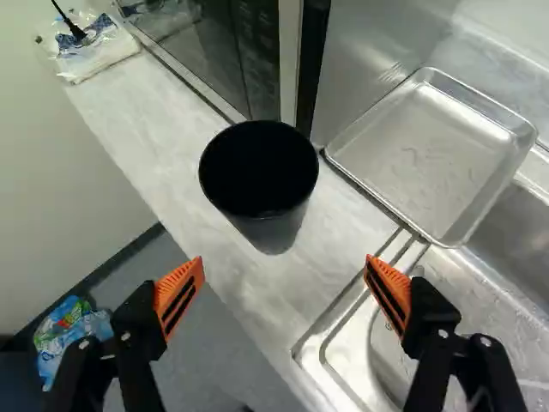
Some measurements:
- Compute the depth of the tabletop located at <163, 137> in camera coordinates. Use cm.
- The tabletop located at <163, 137> is at a depth of 37.0 centimeters.
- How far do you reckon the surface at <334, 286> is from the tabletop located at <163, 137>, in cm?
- Going straight from the surface at <334, 286> to the tabletop located at <163, 137> covers 38.5 centimeters.
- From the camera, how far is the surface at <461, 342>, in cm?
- From where the picture was taken, the surface at <461, 342> is about 10.0 centimeters away.
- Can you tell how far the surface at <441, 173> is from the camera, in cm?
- Relative to the camera, the surface at <441, 173> sits at a depth of 33.6 centimeters.
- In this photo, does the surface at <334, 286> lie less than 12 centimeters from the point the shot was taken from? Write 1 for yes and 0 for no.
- 0
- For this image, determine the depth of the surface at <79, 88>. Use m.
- The distance from the camera to the surface at <79, 88> is 0.423 meters.
